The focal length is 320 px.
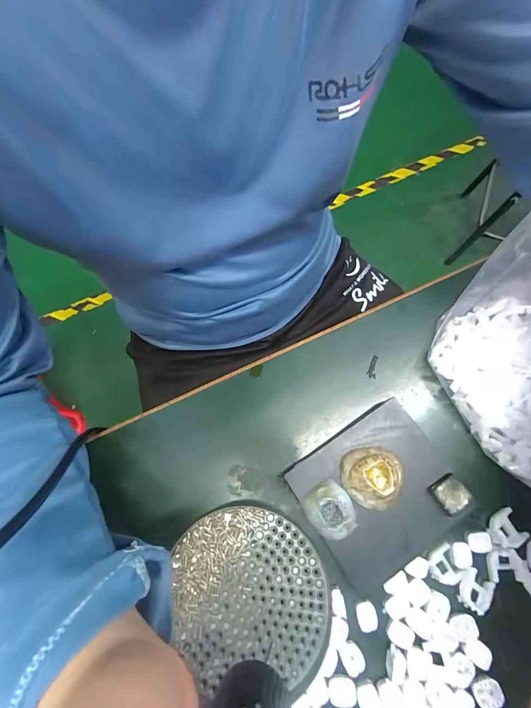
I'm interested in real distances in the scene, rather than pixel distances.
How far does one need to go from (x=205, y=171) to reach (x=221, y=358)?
0.924ft

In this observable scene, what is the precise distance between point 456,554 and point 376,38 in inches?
13.32

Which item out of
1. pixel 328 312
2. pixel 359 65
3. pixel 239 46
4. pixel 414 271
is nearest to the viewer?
pixel 239 46

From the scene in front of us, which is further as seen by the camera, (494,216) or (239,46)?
(494,216)

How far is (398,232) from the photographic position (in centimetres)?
141.3

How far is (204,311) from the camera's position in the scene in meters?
0.37

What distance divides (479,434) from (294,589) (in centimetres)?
18.0

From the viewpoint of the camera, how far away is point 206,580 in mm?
218

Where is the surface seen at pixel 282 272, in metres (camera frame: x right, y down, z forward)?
(0.020, -0.099, 0.385)

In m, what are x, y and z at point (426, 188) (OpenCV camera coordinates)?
(0.702, -0.723, 1.380)

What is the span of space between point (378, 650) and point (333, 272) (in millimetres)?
429

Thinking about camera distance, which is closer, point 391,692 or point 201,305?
point 391,692

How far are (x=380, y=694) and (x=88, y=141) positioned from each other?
383mm

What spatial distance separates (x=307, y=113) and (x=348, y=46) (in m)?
0.05

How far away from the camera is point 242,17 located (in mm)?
159

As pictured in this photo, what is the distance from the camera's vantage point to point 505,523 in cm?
23.1

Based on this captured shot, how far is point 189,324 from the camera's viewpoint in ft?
1.29

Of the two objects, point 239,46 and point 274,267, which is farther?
point 274,267

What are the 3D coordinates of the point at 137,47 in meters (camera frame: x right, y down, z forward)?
(-0.061, -0.147, 0.150)

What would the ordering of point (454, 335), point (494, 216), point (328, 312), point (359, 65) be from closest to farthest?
point (359, 65) < point (454, 335) < point (328, 312) < point (494, 216)

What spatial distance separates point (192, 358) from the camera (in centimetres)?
47.1

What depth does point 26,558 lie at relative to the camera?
150mm

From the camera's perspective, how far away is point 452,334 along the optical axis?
272 mm
